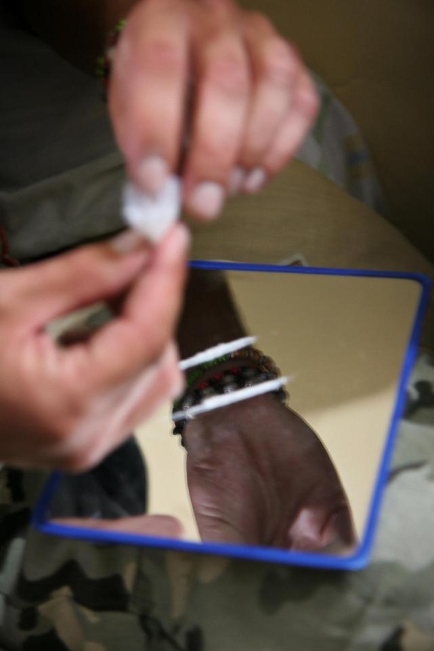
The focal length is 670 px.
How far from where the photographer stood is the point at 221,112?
265mm

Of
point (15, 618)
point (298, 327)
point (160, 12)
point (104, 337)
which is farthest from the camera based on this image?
point (298, 327)

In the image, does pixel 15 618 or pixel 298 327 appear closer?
pixel 15 618

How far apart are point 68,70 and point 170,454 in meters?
0.34

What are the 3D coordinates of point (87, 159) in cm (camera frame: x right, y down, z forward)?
(-10, -13, 52)

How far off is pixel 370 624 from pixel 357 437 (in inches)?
4.5

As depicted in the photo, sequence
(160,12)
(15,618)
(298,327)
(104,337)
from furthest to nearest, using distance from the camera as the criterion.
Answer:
(298,327), (15,618), (160,12), (104,337)

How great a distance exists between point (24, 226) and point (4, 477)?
0.19 metres

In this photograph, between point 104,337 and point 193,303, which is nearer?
point 104,337

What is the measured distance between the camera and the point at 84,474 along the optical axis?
45cm

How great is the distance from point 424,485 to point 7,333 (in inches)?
10.4

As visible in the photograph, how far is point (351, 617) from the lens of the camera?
0.37 meters

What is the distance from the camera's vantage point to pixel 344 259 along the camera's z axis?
55 centimetres

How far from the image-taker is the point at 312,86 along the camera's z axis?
1.05 feet

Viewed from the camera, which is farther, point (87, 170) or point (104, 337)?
point (87, 170)

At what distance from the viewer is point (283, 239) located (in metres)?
0.56

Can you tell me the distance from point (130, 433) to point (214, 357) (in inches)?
7.3

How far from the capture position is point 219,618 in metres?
0.38

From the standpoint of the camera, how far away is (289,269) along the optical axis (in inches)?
20.5

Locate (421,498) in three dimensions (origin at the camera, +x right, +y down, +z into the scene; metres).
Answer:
(0.12, 0.10, 0.39)

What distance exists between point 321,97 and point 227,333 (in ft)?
0.92

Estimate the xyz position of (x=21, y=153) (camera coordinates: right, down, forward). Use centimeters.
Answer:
(-15, -13, 52)

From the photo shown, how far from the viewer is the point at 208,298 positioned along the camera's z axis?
1.69ft
